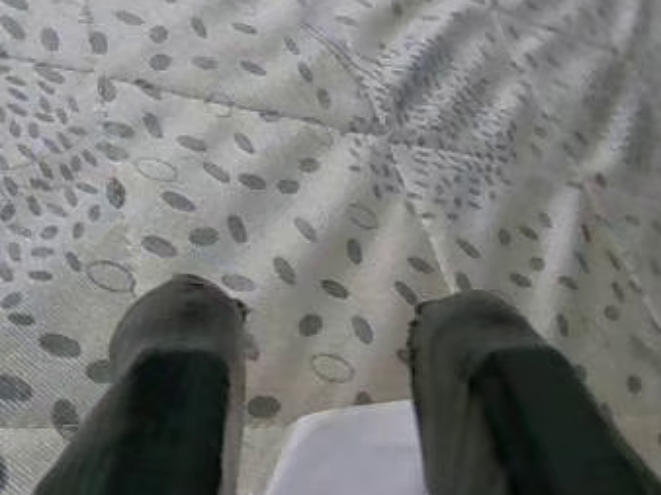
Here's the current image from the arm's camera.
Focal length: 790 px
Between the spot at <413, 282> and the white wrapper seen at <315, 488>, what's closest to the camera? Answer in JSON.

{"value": "white wrapper seen at <315, 488>"}

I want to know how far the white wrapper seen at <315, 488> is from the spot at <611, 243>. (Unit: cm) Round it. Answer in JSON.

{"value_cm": 18}

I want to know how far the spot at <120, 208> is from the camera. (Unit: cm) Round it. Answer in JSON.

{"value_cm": 19}

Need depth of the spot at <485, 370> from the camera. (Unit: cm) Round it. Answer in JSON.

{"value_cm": 8}

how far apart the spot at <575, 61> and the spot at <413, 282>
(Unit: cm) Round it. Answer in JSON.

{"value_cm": 21}

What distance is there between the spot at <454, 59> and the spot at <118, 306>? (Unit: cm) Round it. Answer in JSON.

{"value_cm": 21}

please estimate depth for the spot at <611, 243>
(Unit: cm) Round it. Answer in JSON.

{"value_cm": 31}

